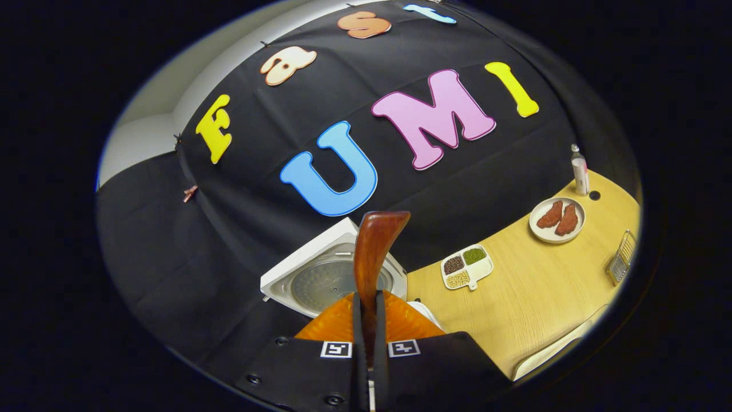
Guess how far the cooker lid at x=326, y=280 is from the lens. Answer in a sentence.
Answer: The camera is separated from the cooker lid at x=326, y=280 by 11.6 in.
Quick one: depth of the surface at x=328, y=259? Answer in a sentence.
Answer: Looking through the camera, the surface at x=328, y=259 is about 10.7 in away.
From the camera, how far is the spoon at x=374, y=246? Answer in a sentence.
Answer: Seen from the camera, the spoon at x=374, y=246 lies at a depth of 4.2 in.
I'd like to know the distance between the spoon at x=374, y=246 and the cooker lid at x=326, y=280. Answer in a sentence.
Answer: The spoon at x=374, y=246 and the cooker lid at x=326, y=280 sit about 9.2 in from each other.
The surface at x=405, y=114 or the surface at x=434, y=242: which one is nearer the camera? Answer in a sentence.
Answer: Comparing the surface at x=405, y=114 and the surface at x=434, y=242, the smaller distance from the camera belongs to the surface at x=405, y=114.
